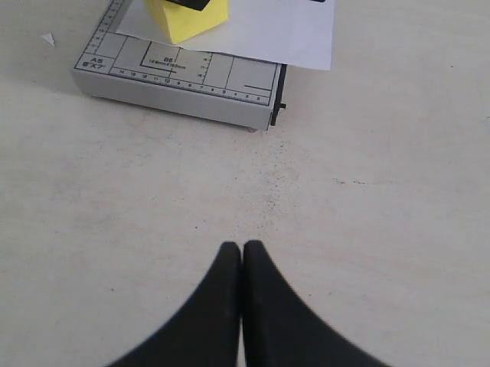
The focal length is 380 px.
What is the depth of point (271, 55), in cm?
35.0
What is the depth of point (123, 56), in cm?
34.1
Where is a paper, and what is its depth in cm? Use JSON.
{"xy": [288, 32], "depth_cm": 36.8}
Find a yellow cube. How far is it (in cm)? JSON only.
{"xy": [181, 22], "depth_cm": 34.1}
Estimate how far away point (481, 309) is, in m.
0.28
